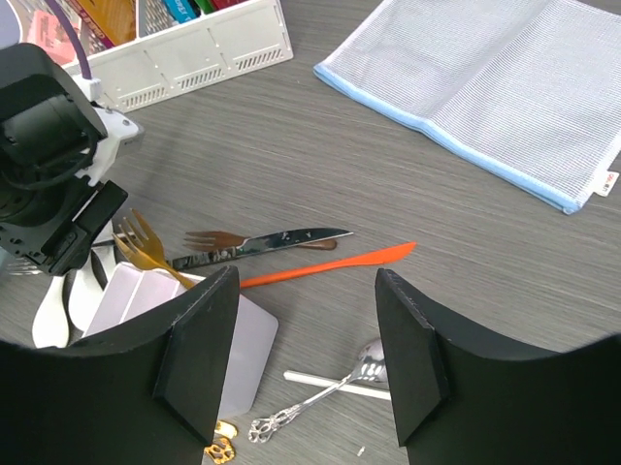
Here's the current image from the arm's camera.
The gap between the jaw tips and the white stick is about 22 centimeters.
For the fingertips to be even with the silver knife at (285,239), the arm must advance 16 centimeters.
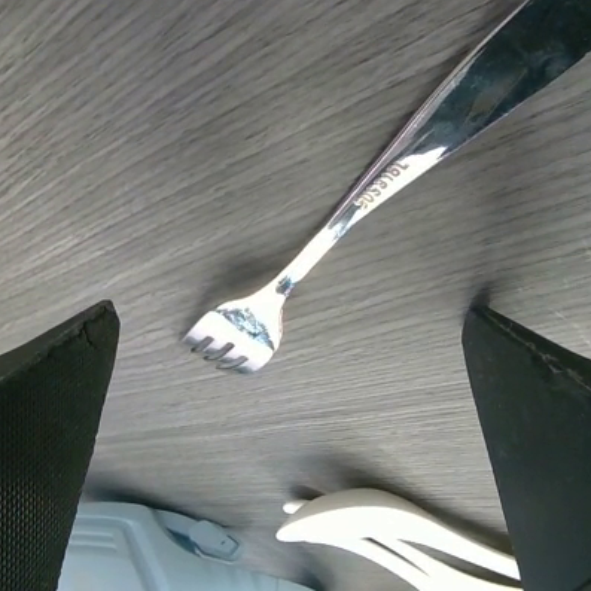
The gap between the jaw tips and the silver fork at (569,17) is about 9 centimeters.
